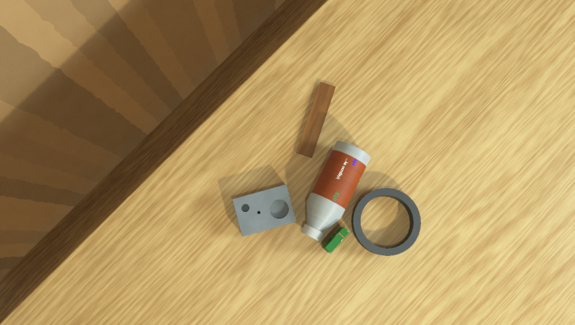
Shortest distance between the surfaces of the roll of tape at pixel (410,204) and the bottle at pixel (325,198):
0.013 meters
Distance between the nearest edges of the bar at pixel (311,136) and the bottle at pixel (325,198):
0.026 meters
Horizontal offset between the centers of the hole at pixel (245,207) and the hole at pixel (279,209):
0.048 meters
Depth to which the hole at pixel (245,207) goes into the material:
0.009 meters
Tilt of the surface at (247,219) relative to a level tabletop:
0 deg
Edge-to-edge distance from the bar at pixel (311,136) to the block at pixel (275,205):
0.052 meters
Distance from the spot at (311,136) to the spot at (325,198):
0.109 meters
